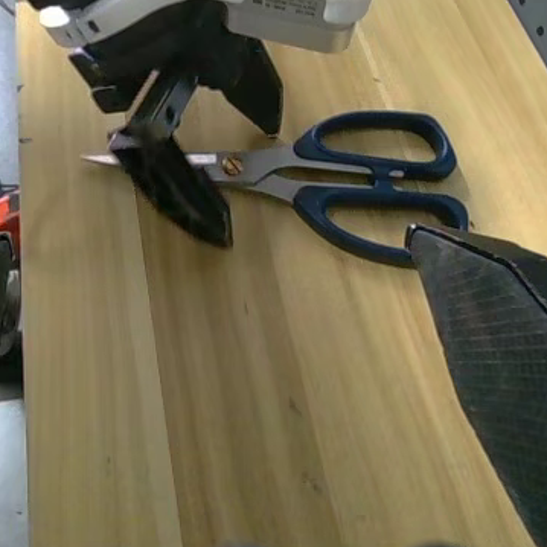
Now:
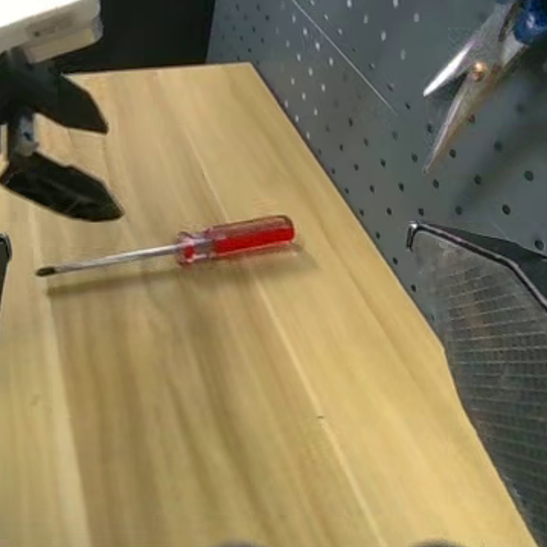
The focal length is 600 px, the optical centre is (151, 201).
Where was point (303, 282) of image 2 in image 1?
out of view
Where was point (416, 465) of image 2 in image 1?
[473, 124]
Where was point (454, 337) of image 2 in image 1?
on the gripper
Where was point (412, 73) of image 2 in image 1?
out of view
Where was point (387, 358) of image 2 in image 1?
[462, 31]
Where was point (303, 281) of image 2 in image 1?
out of view
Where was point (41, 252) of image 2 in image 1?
out of view
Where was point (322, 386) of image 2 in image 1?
[385, 47]
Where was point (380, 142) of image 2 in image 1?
out of view
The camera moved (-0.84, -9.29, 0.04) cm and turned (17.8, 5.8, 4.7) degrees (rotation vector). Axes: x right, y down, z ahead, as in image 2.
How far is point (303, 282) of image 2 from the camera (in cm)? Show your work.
Match in image 1: out of view, so can't triangulate
Estimated depth ≈ 39.4 cm
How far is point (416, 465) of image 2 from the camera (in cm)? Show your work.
Match in image 1: (473, 124)
Lens distortion: small
Without the rotation = (473, 124) rotated by (-17.8, -5.8, -4.7) degrees = (399, 288)
Shift in y = 288 − 465 = -177 px
Pixels from centre = 288 − 201 = 87 px
Depth = (focal length × move down − pixels from centre × move ahead) ÷ shift = (600 × (-9.29) − 87 × 0.04) ÷ (-177) = (-5574 − 3.48) ÷ (-177) = -5577.48 ÷ (-177) = 31.5 cm
